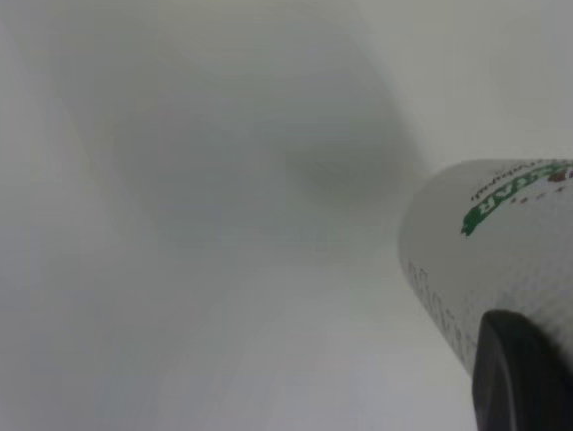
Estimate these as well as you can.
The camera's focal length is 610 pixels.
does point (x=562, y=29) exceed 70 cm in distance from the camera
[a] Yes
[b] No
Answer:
b
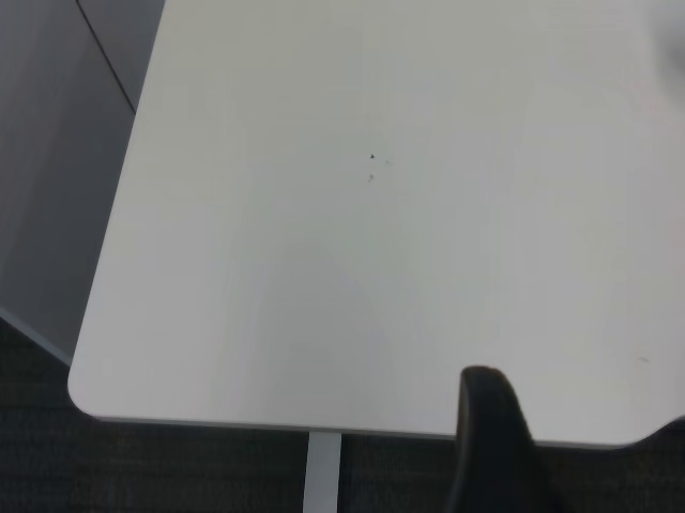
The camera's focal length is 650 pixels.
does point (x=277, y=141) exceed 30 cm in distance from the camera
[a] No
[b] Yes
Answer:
b
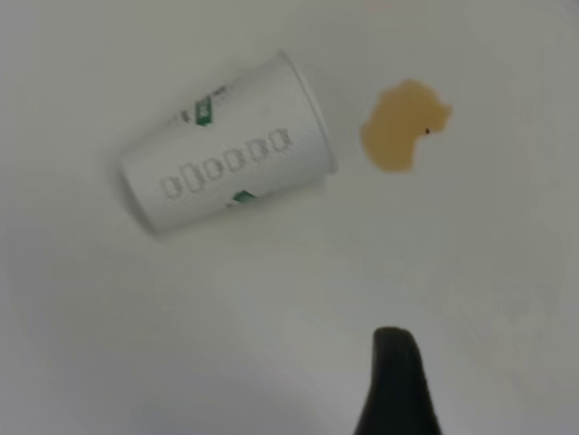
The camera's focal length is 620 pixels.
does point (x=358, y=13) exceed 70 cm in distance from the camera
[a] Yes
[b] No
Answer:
b
